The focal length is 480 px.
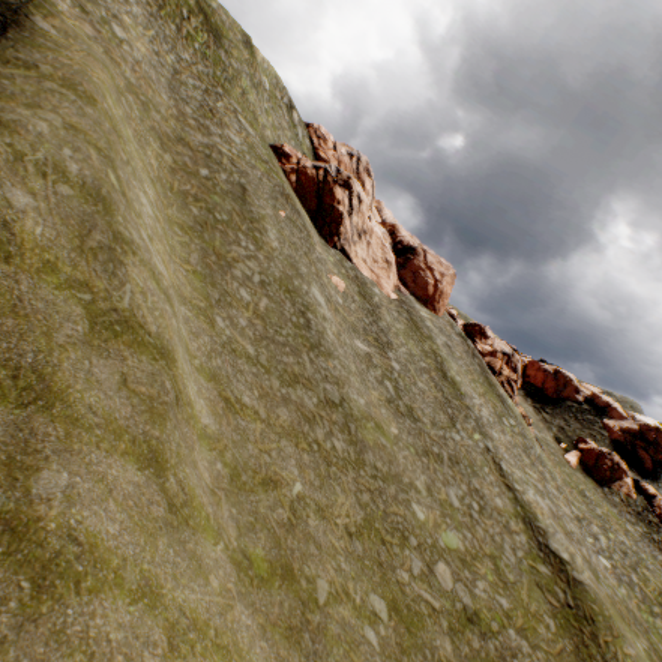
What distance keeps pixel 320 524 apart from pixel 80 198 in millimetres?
14684

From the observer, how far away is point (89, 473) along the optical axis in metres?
10.4

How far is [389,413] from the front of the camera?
101 ft

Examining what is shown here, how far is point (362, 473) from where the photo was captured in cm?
2393

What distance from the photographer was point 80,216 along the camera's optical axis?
1441cm

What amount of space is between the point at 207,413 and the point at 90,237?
273 inches

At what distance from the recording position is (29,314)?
11557mm

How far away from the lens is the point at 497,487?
33420 mm

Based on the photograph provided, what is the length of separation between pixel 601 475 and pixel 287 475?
163 feet

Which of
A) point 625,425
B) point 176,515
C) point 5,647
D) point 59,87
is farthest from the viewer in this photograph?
point 625,425

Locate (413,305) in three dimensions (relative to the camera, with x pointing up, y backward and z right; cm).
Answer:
(258, -4941, 854)

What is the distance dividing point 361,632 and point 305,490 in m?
5.57

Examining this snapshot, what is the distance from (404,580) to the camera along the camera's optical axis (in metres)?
21.3

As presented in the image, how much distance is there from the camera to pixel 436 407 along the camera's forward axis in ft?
118

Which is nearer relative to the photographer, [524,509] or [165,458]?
[165,458]

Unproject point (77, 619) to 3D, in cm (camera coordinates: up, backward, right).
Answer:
(-517, -855, -454)

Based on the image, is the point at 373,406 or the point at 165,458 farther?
the point at 373,406

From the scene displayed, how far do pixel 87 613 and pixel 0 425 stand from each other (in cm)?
409

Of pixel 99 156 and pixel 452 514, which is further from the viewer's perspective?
pixel 452 514

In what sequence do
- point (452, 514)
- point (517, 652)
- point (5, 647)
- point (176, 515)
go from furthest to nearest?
point (452, 514) → point (517, 652) → point (176, 515) → point (5, 647)

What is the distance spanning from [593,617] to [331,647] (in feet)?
70.3

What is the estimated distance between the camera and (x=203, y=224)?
89.1 ft

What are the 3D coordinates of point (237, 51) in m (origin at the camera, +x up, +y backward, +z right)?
(29.12, -50.93, -9.68)
